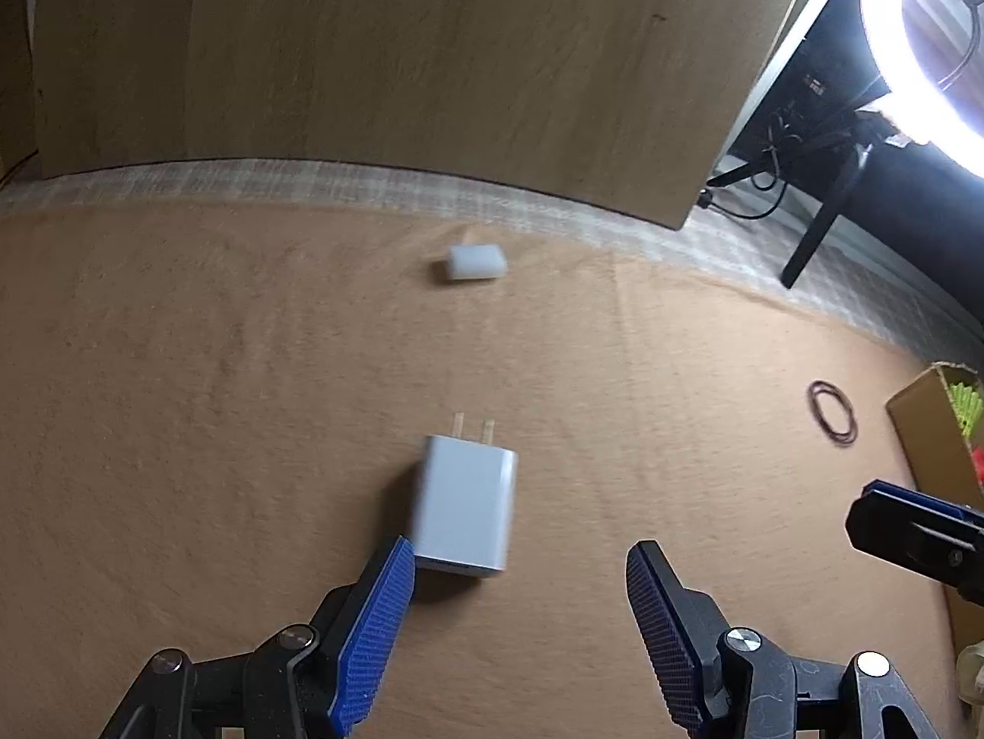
**Quick check: width of the white plug charger located at (467, 504)? [metres]**
roughly 0.034 metres

**The wooden board located at (381, 41) — depth? [metres]**
roughly 0.203 metres

**How far is the small white block located at (476, 261) from me, looking through this camera? [metres]**
roughly 0.235 metres

